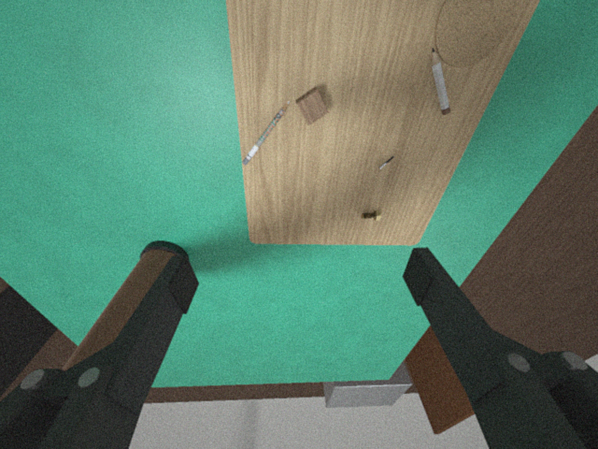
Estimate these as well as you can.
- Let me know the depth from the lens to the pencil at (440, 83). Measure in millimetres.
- Approximately 303 mm.
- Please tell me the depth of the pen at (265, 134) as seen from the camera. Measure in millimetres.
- Approximately 333 mm.
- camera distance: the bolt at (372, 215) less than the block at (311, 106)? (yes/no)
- No.
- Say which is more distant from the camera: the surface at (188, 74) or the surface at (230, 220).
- The surface at (230, 220).
